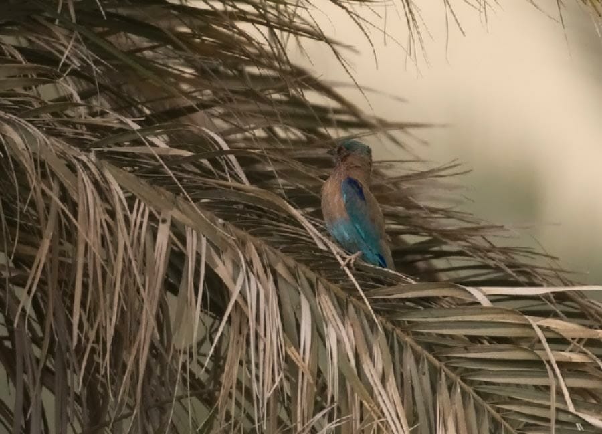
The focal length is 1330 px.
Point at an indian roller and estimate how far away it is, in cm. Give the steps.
Pixel: (355, 206)
Endpoints: (342, 142), (368, 263)
Apparent size = √((368 - 342)² + (263 - 142)²) = 124 px
Physical size ≈ 22.0 cm
Depth = focal length · physical size / apparent size = 1330 · 22.0 / 124 = 236.0 cm
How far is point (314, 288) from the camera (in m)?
1.966
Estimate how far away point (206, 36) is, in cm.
240.1
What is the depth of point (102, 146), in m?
1.976
